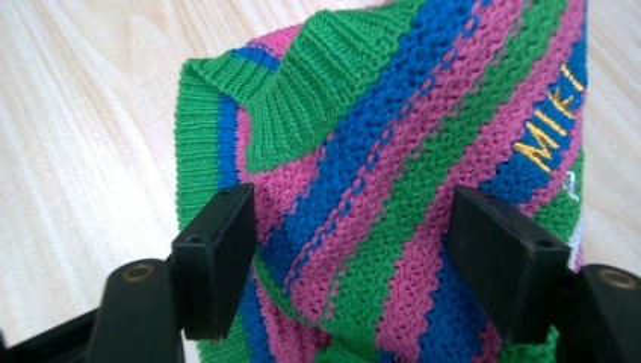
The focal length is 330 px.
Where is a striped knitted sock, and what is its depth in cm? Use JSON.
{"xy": [390, 102], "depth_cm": 7.5}
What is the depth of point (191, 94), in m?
0.127
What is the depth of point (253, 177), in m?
0.098
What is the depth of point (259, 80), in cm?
12.2
